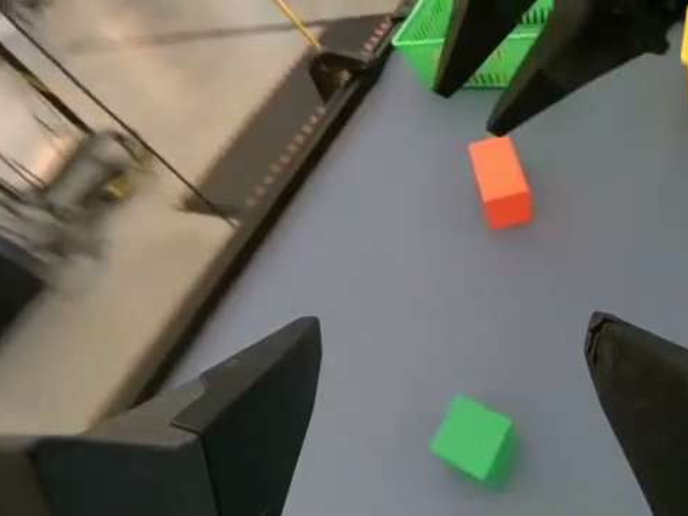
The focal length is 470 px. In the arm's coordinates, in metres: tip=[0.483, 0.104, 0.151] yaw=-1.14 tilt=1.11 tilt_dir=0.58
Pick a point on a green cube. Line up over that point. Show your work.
Green cube: at (473, 436)
Where the gripper would land: (523, 508)
Offset right in the image ≈ -0.015 m
Offset up in the image ≈ 0.025 m
Image right, in the arm's axes = (cos(yaw), sin(yaw)) = (cos(-1.14), sin(-1.14)) = (0.418, -0.909)
Image up, in the arm's axes = (-sin(yaw), cos(yaw)) = (0.909, 0.418)
Move = offset right × image right + offset up × image up = -0.015 × (0.418, -0.909) + 0.025 × (0.909, 0.418) = (0.016, 0.024) m
Target = tip + move = (0.483, 0.104) + (0.016, 0.024) = (0.499, 0.128) m
Distance to move = √(0.016² + 0.024²) = 0.029 m
Lined up before moving (within 0.02 m)? 0.029 ≥ 0.02, so no
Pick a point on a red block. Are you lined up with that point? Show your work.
Red block: at (502, 182)
Where the gripper would land: (523, 508)
Offset right in the image ≈ 0.021 m, after correcting for the viewing angle (in raw pixels, the point is left of the landing spot)
Offset up in the image ≈ 0.185 m
Image right, in the arm's axes = (cos(yaw), sin(yaw)) = (cos(-1.14), sin(-1.14)) = (0.418, -0.909)
Image up, in the arm's axes = (-sin(yaw), cos(yaw)) = (0.909, 0.418)
Move = offset right × image right + offset up × image up = 0.021 × (0.418, -0.909) + 0.185 × (0.909, 0.418) = (0.177, 0.058) m
Target = tip + move = (0.483, 0.104) + (0.177, 0.058) = (0.660, 0.162) m
Distance to move = √(0.177² + 0.058²) = 0.186 m
Lined up (within 0.02 m)? 0.186 ≥ 0.02, so no
